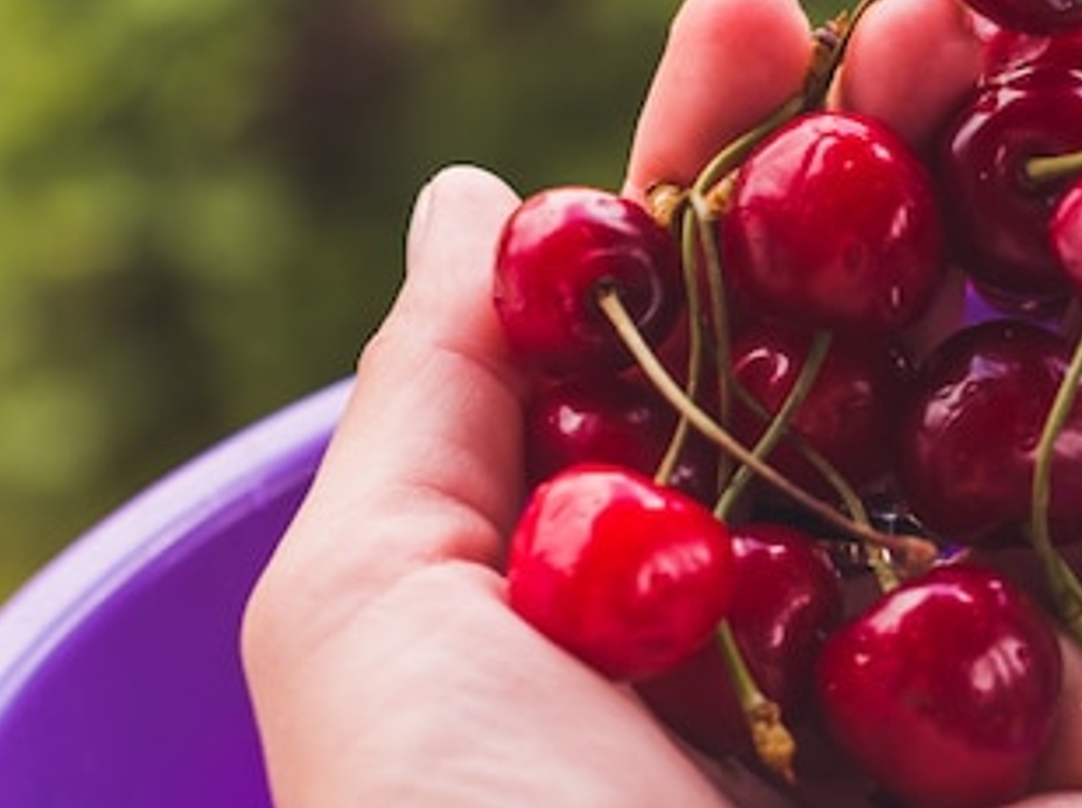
the red cherry near (943, 690) width across (mm): 22
